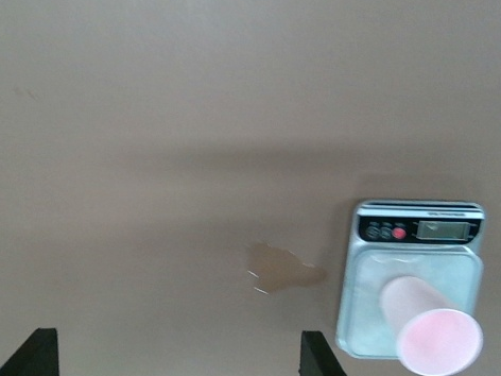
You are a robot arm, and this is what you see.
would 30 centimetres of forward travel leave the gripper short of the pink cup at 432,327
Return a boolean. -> False
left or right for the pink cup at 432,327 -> Right
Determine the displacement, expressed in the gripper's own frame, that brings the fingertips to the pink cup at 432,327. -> 22.6 centimetres right, 9.4 centimetres down and 21.9 centimetres forward
